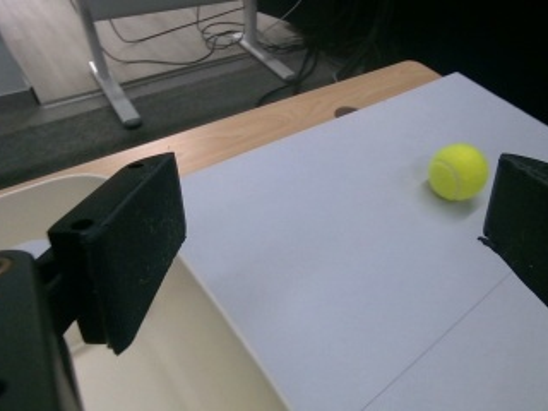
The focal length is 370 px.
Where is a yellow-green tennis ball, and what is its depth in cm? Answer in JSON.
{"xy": [459, 165], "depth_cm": 40.9}
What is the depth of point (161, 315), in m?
0.303
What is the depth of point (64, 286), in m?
0.067
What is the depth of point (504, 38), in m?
1.255
